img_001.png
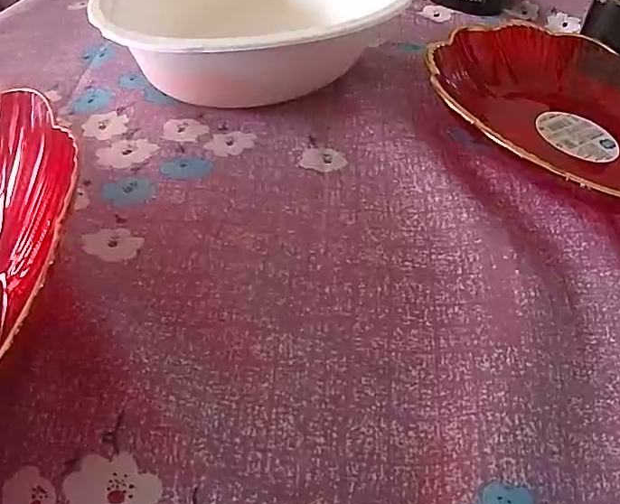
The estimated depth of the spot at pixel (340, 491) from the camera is 0.122 metres.
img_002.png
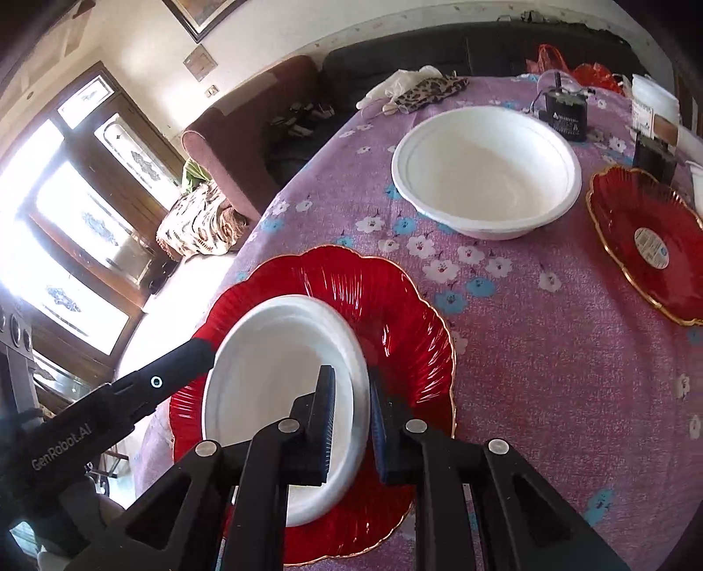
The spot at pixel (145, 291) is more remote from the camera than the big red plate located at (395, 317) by 2.219 metres.
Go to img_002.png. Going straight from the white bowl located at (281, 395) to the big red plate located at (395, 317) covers 0.087 metres.
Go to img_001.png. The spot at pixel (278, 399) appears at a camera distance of 0.141 metres.
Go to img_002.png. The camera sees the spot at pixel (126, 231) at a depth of 2.095 metres.
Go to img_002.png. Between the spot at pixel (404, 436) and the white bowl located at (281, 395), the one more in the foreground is the spot at pixel (404, 436).
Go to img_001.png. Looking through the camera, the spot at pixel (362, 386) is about 0.144 metres away.
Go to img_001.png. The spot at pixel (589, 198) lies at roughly 0.210 metres from the camera.
